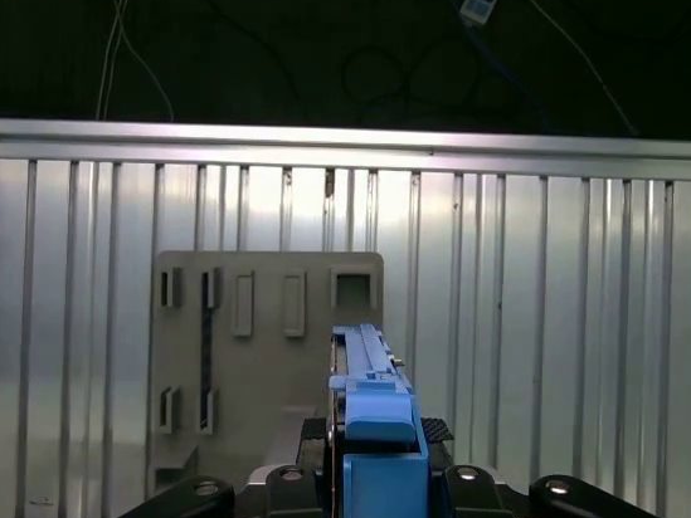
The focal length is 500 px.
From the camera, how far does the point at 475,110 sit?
131.5cm

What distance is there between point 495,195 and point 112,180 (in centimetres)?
35.9

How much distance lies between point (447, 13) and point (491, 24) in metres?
0.12

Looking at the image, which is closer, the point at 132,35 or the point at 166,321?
the point at 166,321

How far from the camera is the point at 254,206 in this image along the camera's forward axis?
1.521ft

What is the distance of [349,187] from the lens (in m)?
0.47

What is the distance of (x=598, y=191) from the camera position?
0.47 meters

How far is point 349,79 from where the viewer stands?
4.285 feet

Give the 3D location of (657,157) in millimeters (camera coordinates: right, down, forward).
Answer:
(294, -95, 468)

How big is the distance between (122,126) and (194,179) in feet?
0.28

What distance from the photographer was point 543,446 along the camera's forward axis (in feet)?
1.54

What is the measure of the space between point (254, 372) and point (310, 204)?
16.3 cm

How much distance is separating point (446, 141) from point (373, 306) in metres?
0.17

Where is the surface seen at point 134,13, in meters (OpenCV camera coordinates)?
(-0.562, -0.655, 1.298)

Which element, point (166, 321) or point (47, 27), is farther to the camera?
point (47, 27)

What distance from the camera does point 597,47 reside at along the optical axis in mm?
1322

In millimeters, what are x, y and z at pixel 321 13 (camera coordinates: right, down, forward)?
(-63, -650, 1301)

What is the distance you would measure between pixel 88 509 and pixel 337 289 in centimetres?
31.2

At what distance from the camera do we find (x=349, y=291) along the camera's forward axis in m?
0.46

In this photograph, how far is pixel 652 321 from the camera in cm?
47.1

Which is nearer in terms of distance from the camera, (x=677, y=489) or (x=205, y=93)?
(x=677, y=489)
